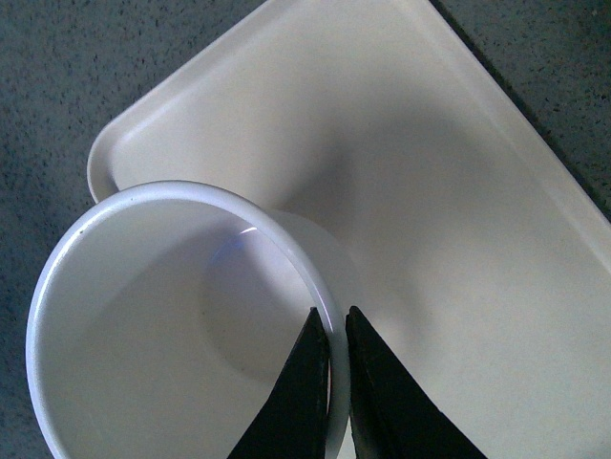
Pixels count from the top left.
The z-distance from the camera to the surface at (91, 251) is 4.1 inches.
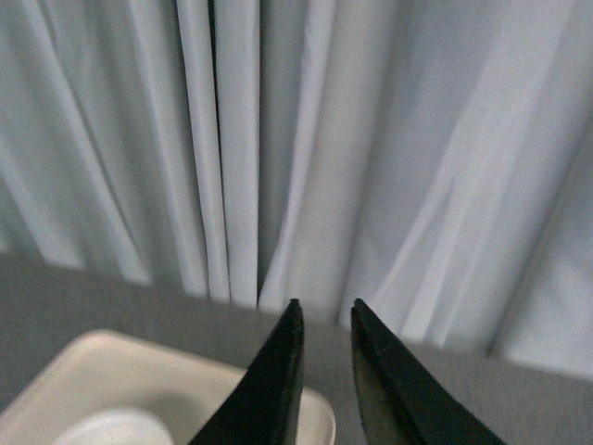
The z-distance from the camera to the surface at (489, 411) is 15.3 inches.
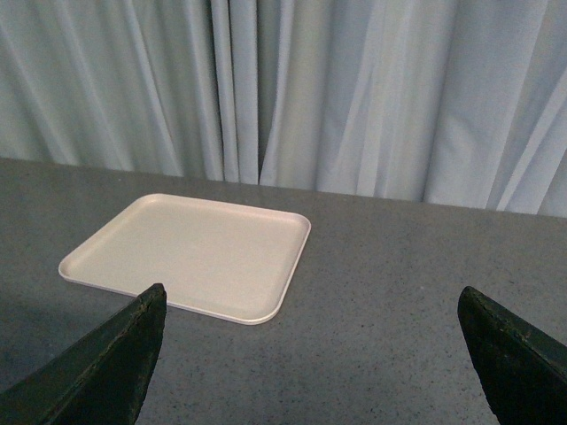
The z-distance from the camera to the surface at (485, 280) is 17.8 inches.
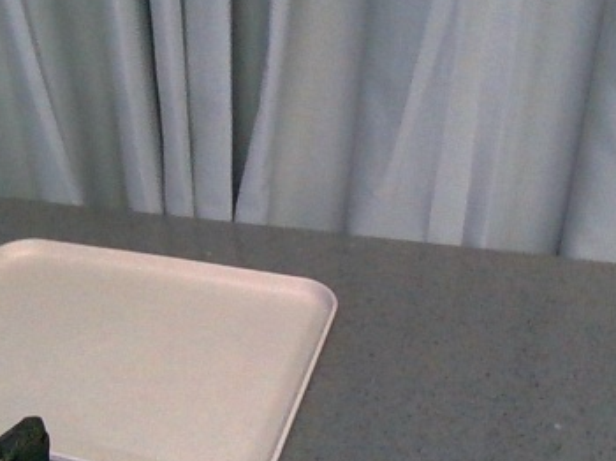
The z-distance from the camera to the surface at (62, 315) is 21.4 inches.
